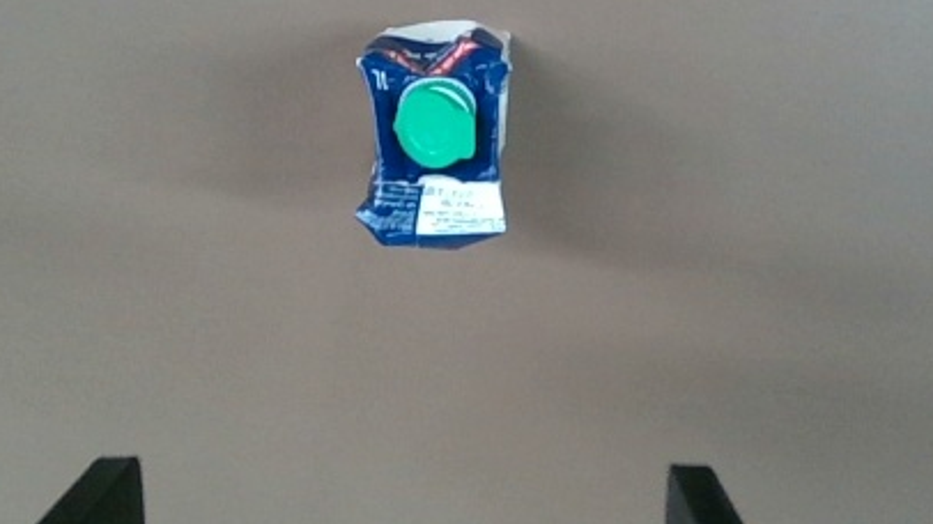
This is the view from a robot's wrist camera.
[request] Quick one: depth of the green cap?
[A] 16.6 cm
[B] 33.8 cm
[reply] [B]
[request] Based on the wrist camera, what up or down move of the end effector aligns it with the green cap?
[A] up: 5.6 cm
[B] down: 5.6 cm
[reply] [A]
